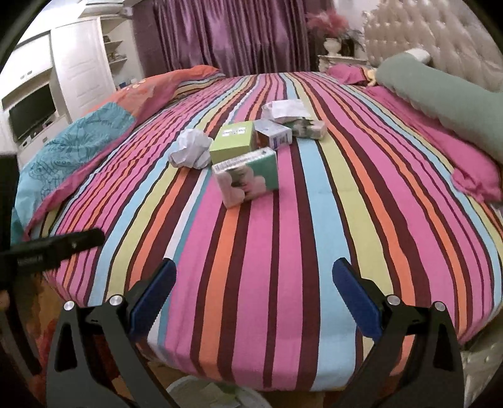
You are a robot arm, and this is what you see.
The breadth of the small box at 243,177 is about 2.7 inches.
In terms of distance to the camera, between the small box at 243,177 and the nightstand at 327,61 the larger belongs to the nightstand.
